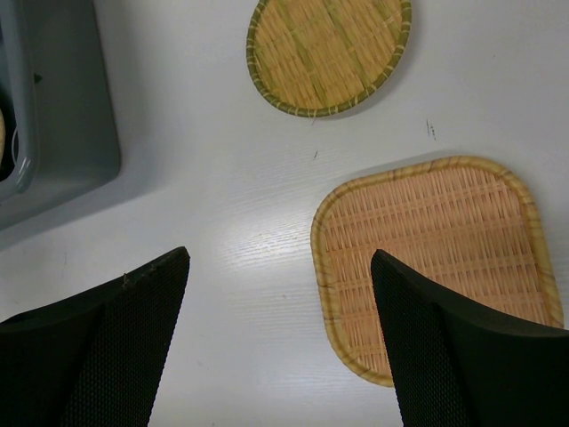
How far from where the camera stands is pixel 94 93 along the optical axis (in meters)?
0.47

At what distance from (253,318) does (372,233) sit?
0.17 m

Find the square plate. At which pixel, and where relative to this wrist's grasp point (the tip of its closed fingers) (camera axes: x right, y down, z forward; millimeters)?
(436, 258), offset (138, 25, 171)

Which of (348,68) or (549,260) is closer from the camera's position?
(549,260)

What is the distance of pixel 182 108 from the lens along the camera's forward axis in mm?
452

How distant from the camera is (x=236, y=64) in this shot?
421 millimetres

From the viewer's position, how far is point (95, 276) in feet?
1.67

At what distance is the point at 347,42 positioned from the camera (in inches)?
14.11

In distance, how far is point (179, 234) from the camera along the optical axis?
1.476 feet

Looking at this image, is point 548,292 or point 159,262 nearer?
point 159,262

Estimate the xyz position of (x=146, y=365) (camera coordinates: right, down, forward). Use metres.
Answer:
(-0.046, 0.048, 0.108)

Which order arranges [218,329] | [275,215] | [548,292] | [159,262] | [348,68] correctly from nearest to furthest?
[159,262], [548,292], [348,68], [275,215], [218,329]

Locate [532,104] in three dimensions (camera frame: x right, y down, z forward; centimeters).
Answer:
(21.0, -9.3, 30.1)

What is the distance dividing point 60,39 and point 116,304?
0.48 meters

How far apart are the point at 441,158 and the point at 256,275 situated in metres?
0.23

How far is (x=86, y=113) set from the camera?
443mm

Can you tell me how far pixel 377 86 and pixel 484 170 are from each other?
12.3cm

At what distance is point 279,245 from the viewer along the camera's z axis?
39.4 cm

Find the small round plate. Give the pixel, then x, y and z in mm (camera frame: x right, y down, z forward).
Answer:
(329, 53), at (39, -166, 367)
